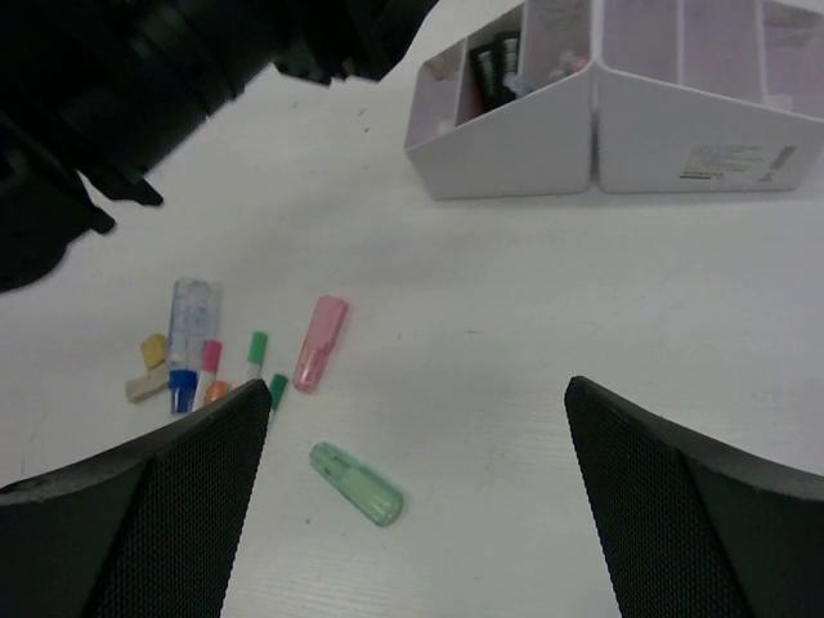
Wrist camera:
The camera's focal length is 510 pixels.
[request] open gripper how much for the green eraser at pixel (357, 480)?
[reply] 0.028 m
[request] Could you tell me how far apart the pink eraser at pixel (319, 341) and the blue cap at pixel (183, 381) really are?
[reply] 0.130 m
